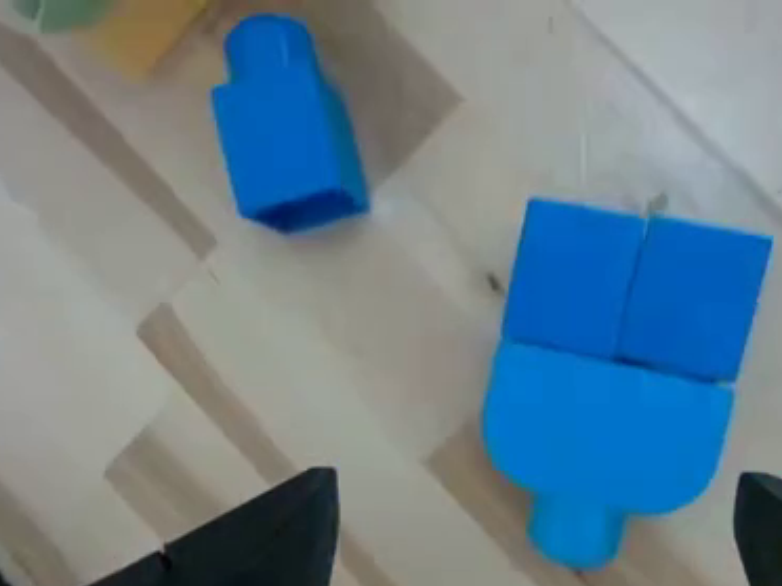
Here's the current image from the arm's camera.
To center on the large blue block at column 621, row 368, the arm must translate right.
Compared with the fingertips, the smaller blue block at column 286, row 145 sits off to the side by 6.4 cm left.
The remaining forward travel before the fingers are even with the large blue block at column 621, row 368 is 7.1 cm.
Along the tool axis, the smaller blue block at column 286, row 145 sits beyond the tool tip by 10.7 cm.
